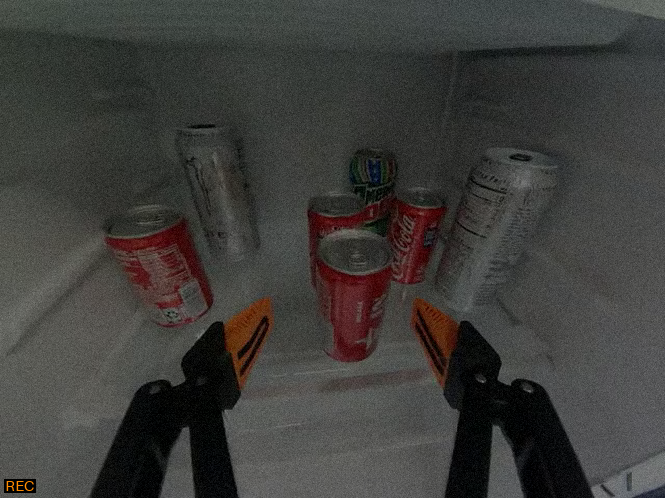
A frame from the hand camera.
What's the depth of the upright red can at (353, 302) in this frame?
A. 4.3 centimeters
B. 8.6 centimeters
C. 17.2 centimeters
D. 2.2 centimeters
C.
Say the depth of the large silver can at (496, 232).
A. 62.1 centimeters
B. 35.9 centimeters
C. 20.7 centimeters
C.
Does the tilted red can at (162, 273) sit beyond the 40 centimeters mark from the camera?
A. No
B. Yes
A.
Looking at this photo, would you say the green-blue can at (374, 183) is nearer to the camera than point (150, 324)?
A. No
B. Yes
A.
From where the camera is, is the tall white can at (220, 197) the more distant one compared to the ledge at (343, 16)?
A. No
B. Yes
B.
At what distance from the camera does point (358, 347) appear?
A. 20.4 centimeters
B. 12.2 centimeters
A.
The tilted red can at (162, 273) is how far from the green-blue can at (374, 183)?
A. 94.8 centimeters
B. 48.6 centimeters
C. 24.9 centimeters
C.
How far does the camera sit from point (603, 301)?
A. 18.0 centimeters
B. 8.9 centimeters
A.
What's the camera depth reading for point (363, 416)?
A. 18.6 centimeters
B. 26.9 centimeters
A.
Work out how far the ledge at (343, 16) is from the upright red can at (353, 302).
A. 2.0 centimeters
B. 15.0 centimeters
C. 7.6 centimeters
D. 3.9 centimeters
B.
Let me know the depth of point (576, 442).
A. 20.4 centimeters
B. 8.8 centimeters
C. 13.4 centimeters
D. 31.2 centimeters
A.
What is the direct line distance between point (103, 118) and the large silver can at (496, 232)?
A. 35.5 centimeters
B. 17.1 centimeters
A.
